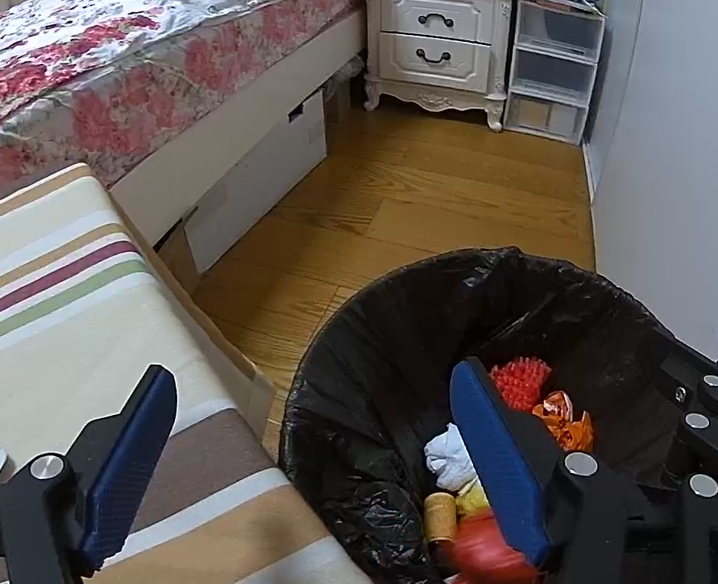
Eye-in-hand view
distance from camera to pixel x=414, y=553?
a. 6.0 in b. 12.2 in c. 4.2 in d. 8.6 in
d.
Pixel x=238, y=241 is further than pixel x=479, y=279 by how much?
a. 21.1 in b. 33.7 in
b.
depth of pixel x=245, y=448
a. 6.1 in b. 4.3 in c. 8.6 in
a.
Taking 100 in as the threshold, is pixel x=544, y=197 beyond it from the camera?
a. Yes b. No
b.
